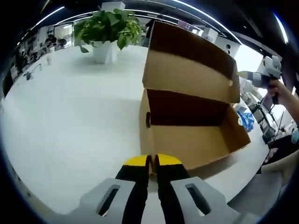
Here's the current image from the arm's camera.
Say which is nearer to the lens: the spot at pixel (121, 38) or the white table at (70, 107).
The white table at (70, 107)
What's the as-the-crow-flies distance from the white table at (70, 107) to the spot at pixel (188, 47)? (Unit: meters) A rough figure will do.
Approximately 0.36 meters
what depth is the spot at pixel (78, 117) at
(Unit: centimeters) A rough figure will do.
Approximately 20 centimeters
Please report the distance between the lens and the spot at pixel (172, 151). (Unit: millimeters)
Approximately 200 millimeters
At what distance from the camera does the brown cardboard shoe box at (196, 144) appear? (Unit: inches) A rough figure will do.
Approximately 9 inches
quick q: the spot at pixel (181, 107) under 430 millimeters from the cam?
Yes
